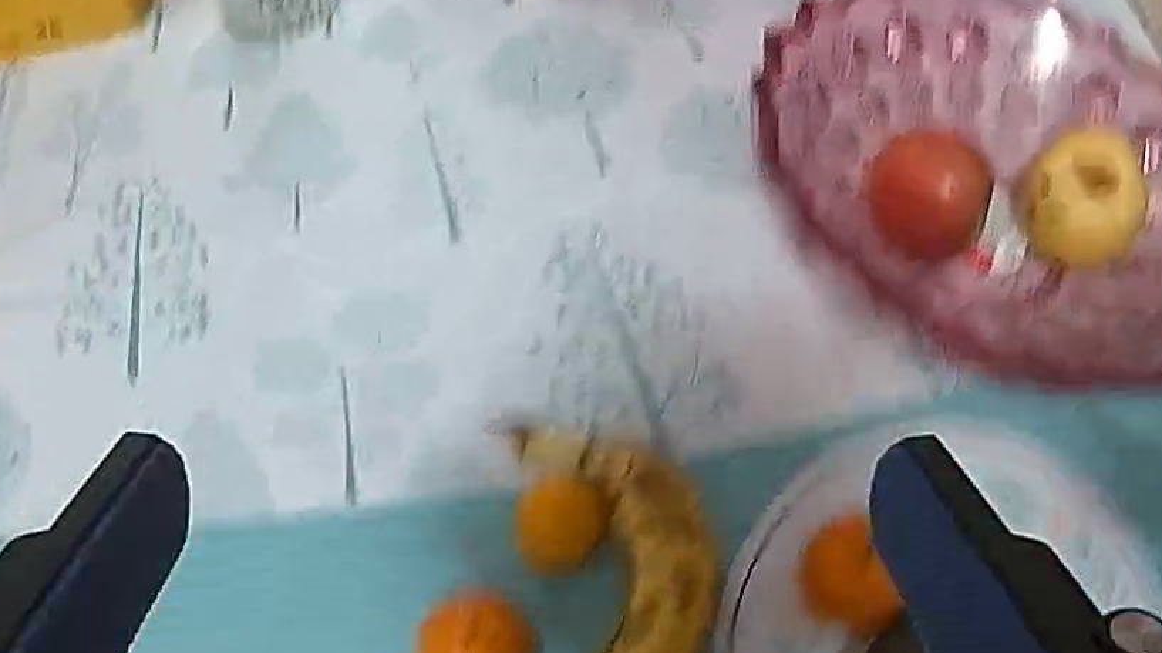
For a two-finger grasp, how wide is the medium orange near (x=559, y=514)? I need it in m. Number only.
0.034
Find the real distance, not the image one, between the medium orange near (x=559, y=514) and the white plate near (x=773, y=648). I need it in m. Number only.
0.098
